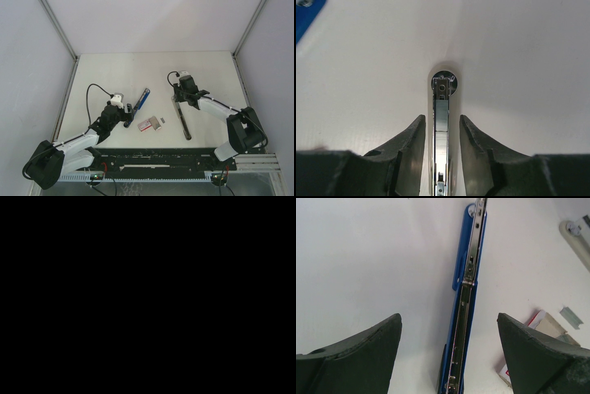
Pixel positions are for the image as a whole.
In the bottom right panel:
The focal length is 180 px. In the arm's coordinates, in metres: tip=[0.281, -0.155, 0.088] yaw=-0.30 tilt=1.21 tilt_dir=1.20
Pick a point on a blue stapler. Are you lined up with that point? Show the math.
Blue stapler: pixel (466, 300)
Where the gripper would land, going straight down: (438, 330)
Error right in the image ≈ 0.030 m
Error up in the image ≈ 0.033 m
Image right, in the arm's axes = (cos(yaw), sin(yaw)) = (cos(-0.30), sin(-0.30)) = (0.955, -0.296)
Image up, in the arm's axes = (-sin(yaw), cos(yaw)) = (0.296, 0.955)
Move = error right × image right + error up × image up = 0.030 × (0.955, -0.296) + 0.033 × (0.296, 0.955) = (0.038, 0.023) m
New position = tip + move = (0.281, -0.155) + (0.038, 0.023) = (0.319, -0.132) m
Distance to move = √(0.038² + 0.023²) = 0.044 m
Lined up (within 0.02 m)? 0.044 ≥ 0.02, so no
